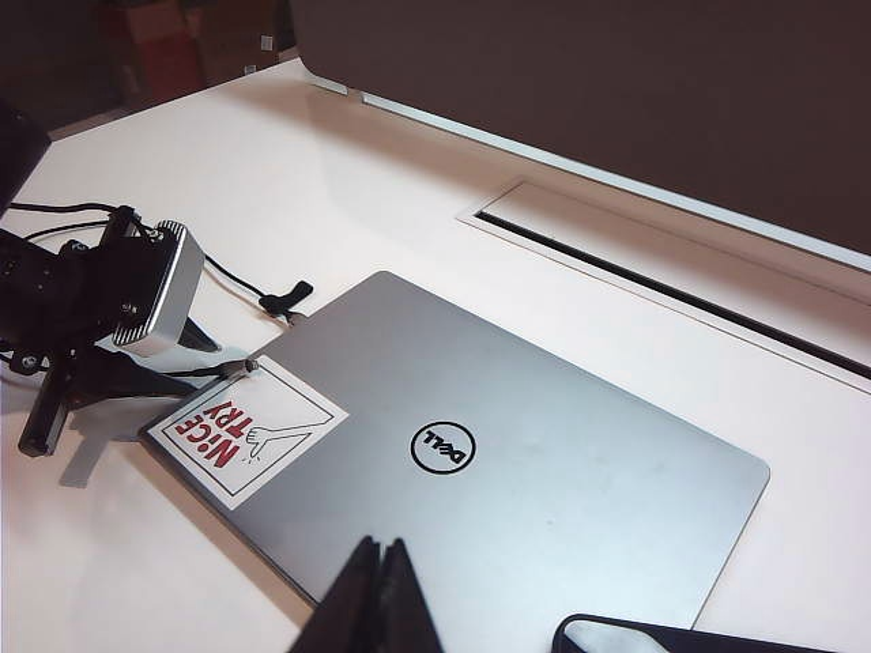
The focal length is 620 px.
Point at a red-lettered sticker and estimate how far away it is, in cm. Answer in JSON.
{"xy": [245, 430], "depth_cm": 39.5}
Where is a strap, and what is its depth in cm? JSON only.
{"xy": [275, 301], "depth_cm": 51.0}
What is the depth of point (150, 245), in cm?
33.5
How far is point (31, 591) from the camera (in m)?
0.337
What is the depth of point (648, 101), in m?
0.580
